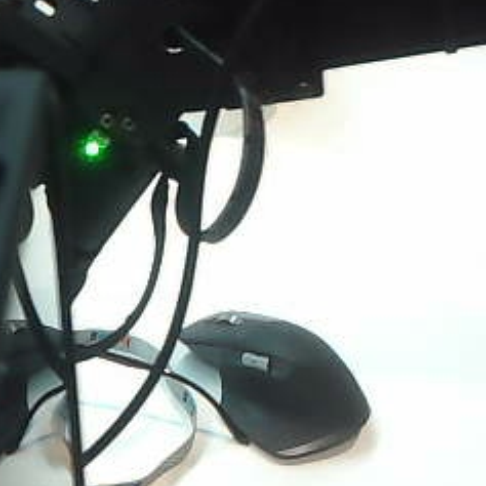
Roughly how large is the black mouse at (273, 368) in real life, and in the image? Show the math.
True span ≈ 9.5 cm
Edges: (240, 312), (322, 449)
Span in pixels = √((322 - 240)² + (449 - 312)²) = 160 px
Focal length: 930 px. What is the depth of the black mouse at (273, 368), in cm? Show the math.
Depth = focal length × true span / span in pixels = 930 × 9.5 / 160 = 55.2 cm
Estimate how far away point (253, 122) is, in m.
0.298
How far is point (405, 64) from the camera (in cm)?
101.0
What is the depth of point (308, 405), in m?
0.537
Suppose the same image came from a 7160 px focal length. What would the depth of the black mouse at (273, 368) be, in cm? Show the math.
Depth = focal length × true span / span in pixels = 7160 × 9.5 / 160 = 425.1 cm
